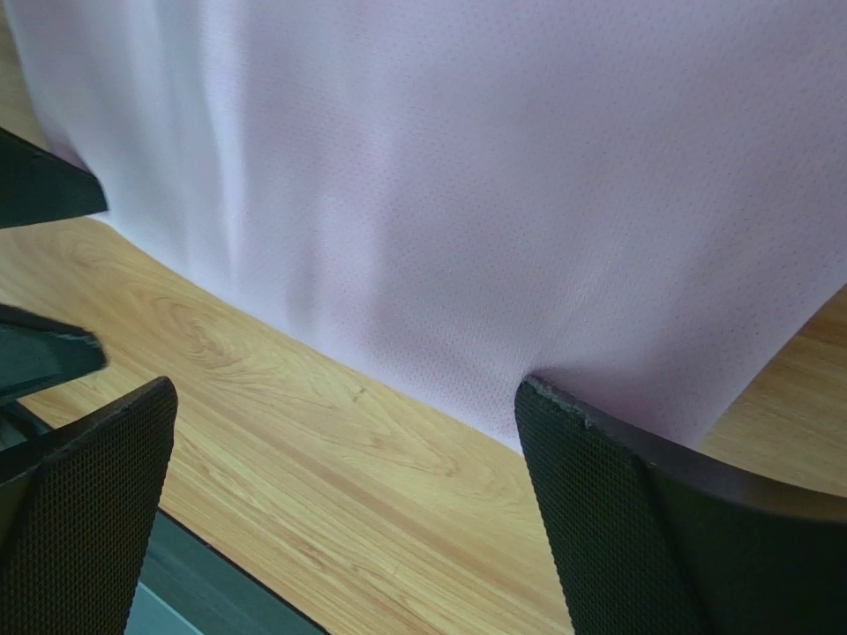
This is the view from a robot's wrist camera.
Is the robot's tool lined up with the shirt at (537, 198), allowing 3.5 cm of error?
No.
